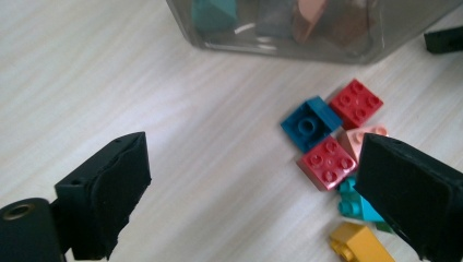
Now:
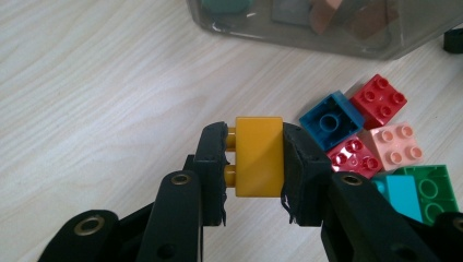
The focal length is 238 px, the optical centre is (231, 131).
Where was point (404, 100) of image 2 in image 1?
[380, 103]
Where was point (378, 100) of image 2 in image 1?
[354, 104]
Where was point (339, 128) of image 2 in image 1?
[316, 131]
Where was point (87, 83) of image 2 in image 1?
[95, 99]
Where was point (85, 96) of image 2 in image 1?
[94, 110]
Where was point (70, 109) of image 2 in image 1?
[81, 122]
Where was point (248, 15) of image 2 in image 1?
[235, 31]
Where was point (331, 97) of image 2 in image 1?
[306, 104]
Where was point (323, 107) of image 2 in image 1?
[301, 112]
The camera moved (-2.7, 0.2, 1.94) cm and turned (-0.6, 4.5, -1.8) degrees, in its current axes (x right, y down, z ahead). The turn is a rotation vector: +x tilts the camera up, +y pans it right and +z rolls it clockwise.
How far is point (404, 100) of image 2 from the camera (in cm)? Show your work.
Match in image 1: (380, 103)
Lens distortion: small
Without the rotation = (380, 103) rotated by (0.6, -4.5, 1.8) degrees = (356, 106)
Shift in x = 356 - 404 = -48 px
Pixels from centre = 356 - 231 = 125 px
Depth = (focal length * move right - pixels from centre * move ahead) / shift = (238 * (-2.7) - 125 * 1.94) / (-48) = (-642.6 - 242.5) / (-48) = -885.1 / (-48) = 18.4 cm
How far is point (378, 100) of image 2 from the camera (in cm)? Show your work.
Match in image 1: (354, 104)
Lens distortion: small
Without the rotation = (354, 104) rotated by (0.6, -4.5, 1.8) degrees = (332, 106)
Shift in x = 332 - 378 = -46 px
Pixels from centre = 332 - 231 = 101 px
Depth = (focal length * move right - pixels from centre * move ahead) / shift = (238 * (-2.7) - 101 * 1.94) / (-46) = (-642.6 - 195.94) / (-46) = -838.54 / (-46) = 18.2 cm
